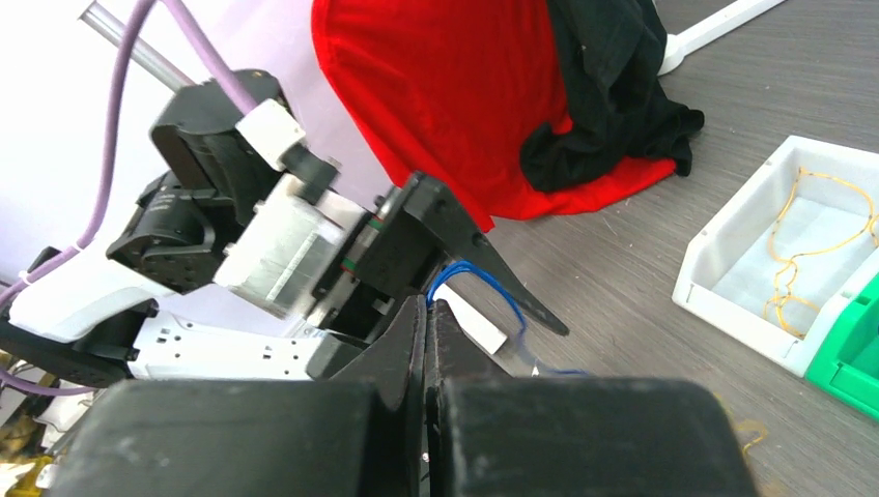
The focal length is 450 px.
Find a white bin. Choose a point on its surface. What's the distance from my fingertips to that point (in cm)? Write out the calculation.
Where the fingertips would meet: pixel (424, 308), depth ~ 14.9 cm
White bin: pixel (725, 280), depth ~ 45.2 cm
Forward = object depth - fingertip depth = 45.2 - 14.9 = 30.3 cm
Right of the fingertips ~ 29.9 cm
Down from the fingertips ~ 0.8 cm
Straight-line distance = sqrt(forward**2 + right**2 + down**2) = sqrt(30.3**2 + 29.9**2 + 0.8**2) = 42.6 cm
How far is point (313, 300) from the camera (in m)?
0.216
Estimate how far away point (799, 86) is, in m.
0.520
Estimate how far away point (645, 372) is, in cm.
45.1
